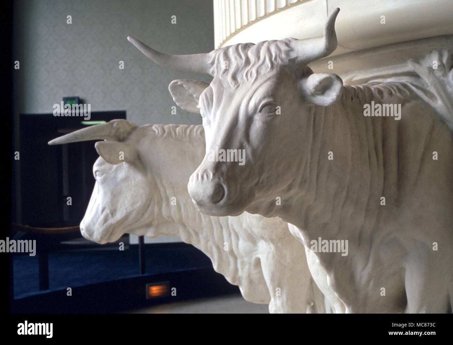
Prompt: What depth does the camera see the point at <282, 274> at? Tell me briefly.
Response: I'd estimate 2.83 metres.

Prompt: Who is nearer to the camera, the white ox sculpture near <155, 212> or the point at <249, 107>? Tell me briefly.
Response: Pretty sure it's the point at <249, 107>.

Prompt: How far off is the point at <430, 141> from whoever took this picture? Tell me briefly.
Response: Depth: 2.08 metres.

Prompt: how far apart the point at <250, 137> and the white ox sculpture near <155, 212>
Tell me briefly.
Response: Looks like 1.27 metres.

